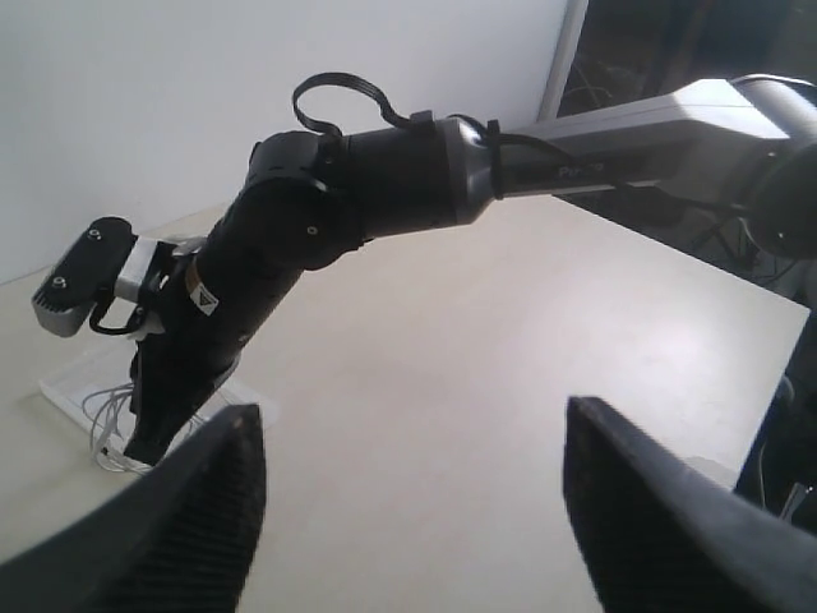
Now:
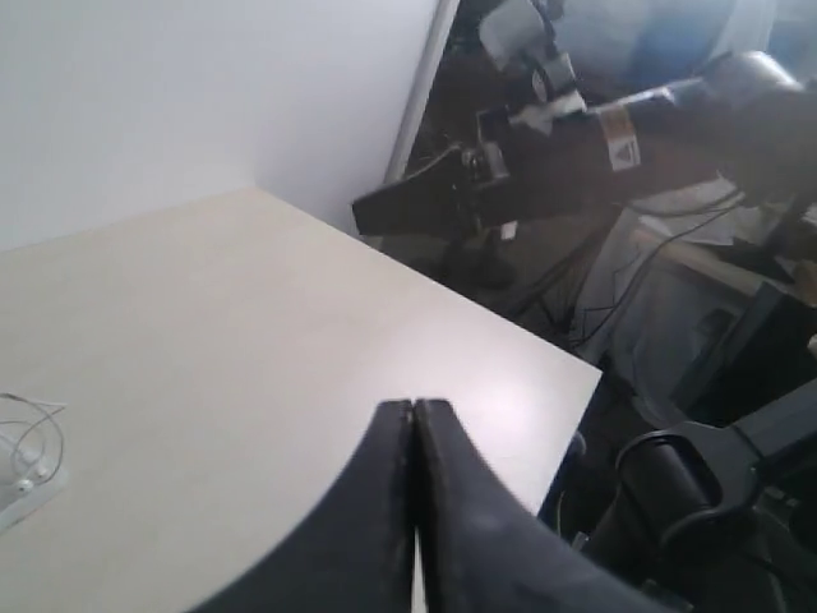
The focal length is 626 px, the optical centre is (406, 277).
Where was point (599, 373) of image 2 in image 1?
[807, 312]
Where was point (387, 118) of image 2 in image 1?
[540, 50]
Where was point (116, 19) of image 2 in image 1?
out of view
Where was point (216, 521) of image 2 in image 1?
[411, 461]
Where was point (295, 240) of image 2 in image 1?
hidden
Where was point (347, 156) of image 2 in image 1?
[500, 96]
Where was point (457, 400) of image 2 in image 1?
[639, 346]
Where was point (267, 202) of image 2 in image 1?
hidden
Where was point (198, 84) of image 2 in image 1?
[355, 39]
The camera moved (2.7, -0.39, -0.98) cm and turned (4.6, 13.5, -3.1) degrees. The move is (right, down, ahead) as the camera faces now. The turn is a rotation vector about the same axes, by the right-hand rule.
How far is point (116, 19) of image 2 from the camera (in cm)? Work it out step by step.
Match in image 1: out of view, so can't triangulate
Depth by eye ≈ 77.8 cm
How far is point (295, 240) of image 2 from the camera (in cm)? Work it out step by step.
Match in image 1: hidden, so can't triangulate
Depth by eye ≈ 104.2 cm
